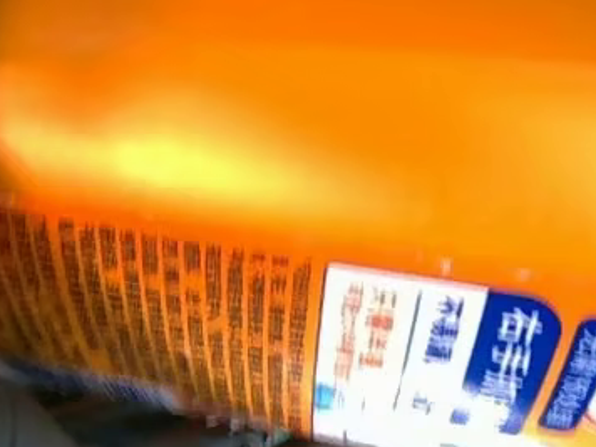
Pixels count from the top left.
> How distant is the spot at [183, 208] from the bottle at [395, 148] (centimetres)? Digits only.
2.5
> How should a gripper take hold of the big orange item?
Grip it gently but firmly around its sides, since its smooth, shiny surface may be slippery.
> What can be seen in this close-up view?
A shiny orange container with printed text and white and blue label panels, plus dark blurry clutter below
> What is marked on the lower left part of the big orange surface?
Rows of small dark printed text
